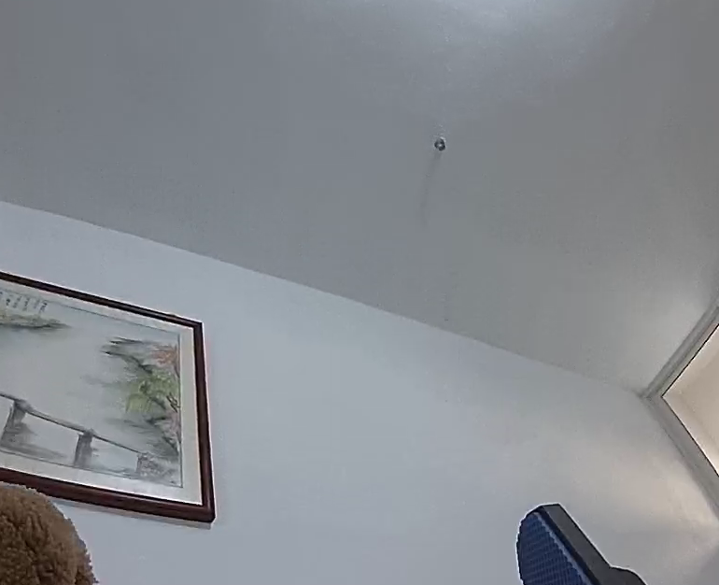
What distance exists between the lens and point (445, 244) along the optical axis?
214.9 cm

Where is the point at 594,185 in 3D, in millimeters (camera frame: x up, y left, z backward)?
(435, -954, -2191)

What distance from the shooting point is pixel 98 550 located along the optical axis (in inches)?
33.46

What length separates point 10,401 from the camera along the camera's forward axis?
101.0cm

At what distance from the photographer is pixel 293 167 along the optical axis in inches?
72.22

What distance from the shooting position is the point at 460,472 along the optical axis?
1.592m

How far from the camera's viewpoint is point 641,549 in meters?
1.716

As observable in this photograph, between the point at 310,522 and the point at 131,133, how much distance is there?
1.223 m

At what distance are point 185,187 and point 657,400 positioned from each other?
2.831m

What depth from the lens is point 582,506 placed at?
1752 millimetres

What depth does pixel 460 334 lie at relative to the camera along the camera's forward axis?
2.388 metres

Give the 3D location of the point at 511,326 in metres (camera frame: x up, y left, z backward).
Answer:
(-0.140, -0.658, -2.457)

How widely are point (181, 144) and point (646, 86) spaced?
1.750m

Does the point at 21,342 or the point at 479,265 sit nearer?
the point at 21,342

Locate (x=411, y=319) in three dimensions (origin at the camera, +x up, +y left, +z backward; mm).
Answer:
(-103, -203, -2271)

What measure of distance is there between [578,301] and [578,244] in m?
0.305

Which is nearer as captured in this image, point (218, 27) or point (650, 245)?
point (218, 27)

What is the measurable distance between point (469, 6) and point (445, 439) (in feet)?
4.449

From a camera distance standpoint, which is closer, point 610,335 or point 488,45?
point 488,45

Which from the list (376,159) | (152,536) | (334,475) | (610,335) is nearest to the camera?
(152,536)

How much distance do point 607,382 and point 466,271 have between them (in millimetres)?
1221

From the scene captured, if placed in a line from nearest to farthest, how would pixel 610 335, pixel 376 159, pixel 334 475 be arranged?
1. pixel 334 475
2. pixel 376 159
3. pixel 610 335

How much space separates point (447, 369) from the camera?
2.093 metres
